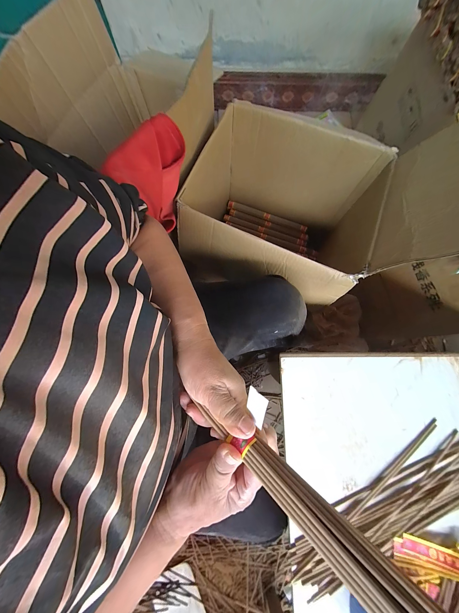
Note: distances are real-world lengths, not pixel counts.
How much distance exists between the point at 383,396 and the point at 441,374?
11.0cm

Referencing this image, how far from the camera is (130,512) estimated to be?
0.149 metres

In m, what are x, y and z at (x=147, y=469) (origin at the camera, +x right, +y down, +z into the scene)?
(-0.066, 0.130, 0.164)

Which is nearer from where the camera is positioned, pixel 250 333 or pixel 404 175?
pixel 250 333

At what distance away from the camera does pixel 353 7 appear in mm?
773

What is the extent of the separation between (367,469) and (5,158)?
1.679ft

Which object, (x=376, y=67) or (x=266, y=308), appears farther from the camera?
(x=376, y=67)

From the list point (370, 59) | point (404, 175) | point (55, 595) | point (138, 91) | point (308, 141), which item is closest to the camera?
point (55, 595)

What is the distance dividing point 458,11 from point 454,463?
918mm

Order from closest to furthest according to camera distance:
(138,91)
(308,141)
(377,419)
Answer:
(377,419) → (308,141) → (138,91)

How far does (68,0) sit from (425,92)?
883 mm

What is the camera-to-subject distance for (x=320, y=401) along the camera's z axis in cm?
34.1

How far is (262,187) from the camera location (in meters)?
0.699

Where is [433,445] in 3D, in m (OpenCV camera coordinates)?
(0.330, 0.225, 0.331)

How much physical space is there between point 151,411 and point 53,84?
0.758m

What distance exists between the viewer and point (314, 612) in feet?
1.124

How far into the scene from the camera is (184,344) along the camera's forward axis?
20.8cm

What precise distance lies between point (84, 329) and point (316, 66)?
1.353 meters

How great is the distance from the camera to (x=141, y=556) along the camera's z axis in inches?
7.41

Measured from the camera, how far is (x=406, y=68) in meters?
0.639

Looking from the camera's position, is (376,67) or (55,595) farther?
(376,67)

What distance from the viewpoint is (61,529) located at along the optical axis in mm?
115

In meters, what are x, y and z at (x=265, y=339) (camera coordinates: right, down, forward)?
(0.068, 0.063, 0.386)
